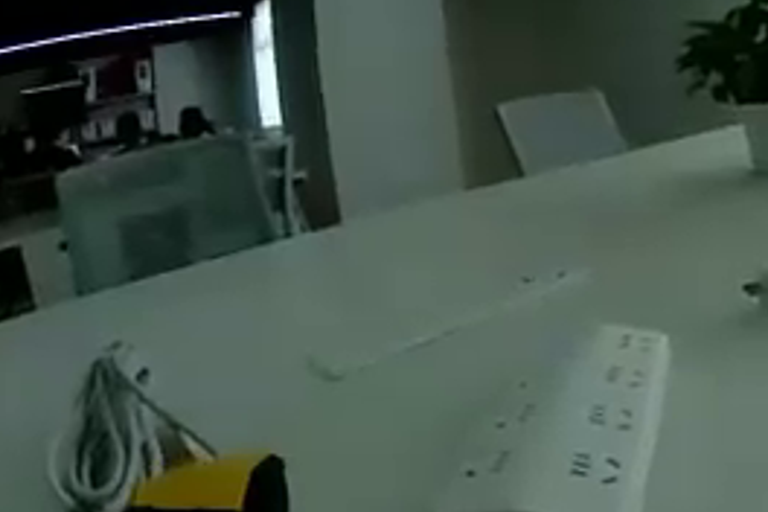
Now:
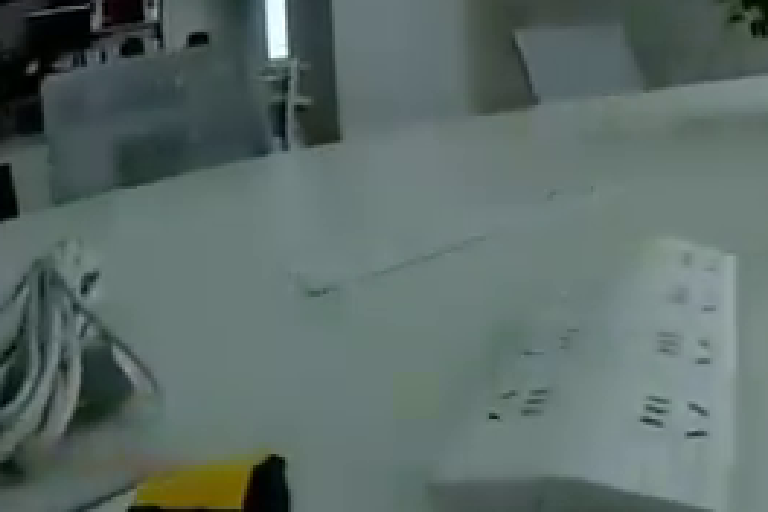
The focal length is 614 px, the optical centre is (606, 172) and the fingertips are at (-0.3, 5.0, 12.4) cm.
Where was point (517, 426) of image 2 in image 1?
[484, 479]
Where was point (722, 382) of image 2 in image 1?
[638, 441]
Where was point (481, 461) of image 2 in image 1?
[456, 503]
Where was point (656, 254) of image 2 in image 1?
[601, 338]
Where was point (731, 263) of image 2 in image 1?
[663, 342]
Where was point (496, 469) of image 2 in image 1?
[467, 508]
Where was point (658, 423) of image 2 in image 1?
[583, 473]
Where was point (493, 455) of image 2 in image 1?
[464, 499]
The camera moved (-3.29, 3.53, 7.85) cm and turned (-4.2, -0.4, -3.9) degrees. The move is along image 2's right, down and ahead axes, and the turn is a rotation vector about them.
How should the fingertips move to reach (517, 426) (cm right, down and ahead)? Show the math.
In image 1: (484, 479)
Lens distortion: too large to triangulate
Estimated depth ~ 17.6 cm
Right of the camera ~ -2.7 cm
Down from the camera ~ 7.8 cm
Offset = (right, down, depth) - fingertips = (-2.7, 7.8, 17.6) - (-0.3, 5.0, 12.4) = (-2.4, 2.8, 5.2) cm
Between the fingers? no
